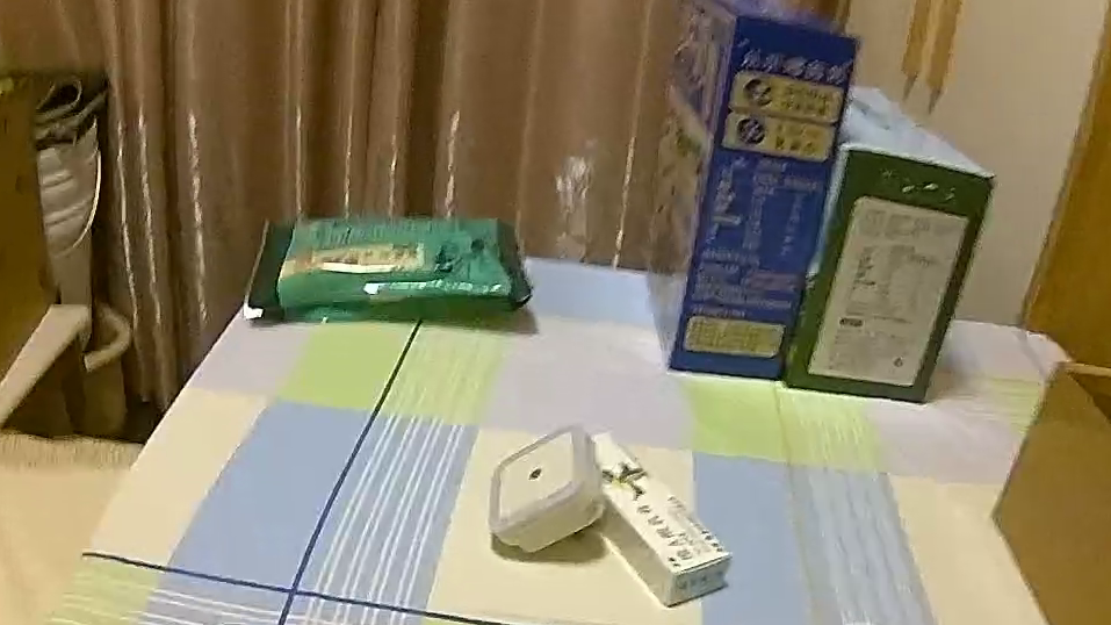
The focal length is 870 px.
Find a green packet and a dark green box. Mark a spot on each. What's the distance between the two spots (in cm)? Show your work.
Green packet: at (326, 266), depth ≈ 64.5 cm
Dark green box: at (907, 208), depth ≈ 56.3 cm
Difference across the image ≈ 42.5 cm
Depth difference = 64.5 − 56.3 = 8.2 cm
Total distance = √(difference across the image² + depth difference²) = √(42.5² + 8.2²) = 43.3 cm
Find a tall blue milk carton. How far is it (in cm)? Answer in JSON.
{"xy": [759, 72], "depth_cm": 52.2}
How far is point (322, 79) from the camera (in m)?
1.41
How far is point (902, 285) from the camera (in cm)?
59.7
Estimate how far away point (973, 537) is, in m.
0.52
